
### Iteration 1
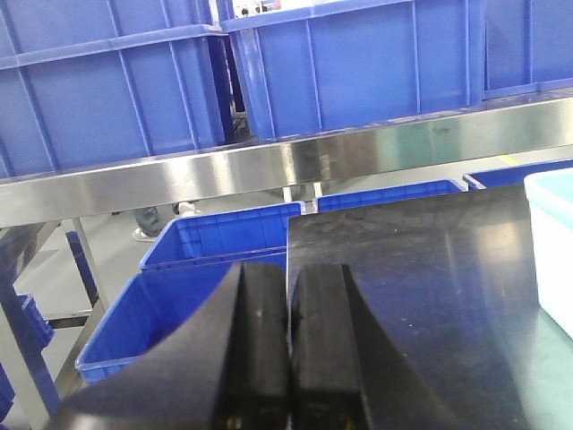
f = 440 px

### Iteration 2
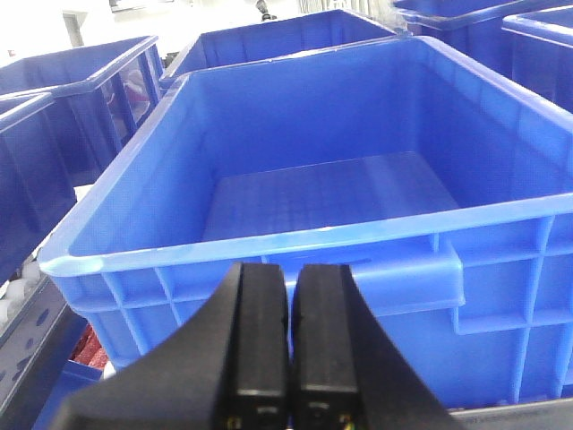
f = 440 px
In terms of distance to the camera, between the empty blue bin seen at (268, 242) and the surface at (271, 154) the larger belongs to the surface at (271, 154).
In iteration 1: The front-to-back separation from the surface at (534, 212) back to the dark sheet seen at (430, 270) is 103 millimetres.
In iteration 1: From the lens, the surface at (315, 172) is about 575 millimetres away.
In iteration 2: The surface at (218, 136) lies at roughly 622 millimetres from the camera.
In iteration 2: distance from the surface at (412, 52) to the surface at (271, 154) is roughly 227 millimetres
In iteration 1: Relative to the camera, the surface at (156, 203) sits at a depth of 600 millimetres.
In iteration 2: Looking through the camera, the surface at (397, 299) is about 218 millimetres away.
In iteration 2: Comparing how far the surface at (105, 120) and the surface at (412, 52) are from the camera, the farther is the surface at (105, 120).
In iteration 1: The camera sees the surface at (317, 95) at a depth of 598 millimetres.
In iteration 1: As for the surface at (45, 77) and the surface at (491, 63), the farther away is the surface at (491, 63).
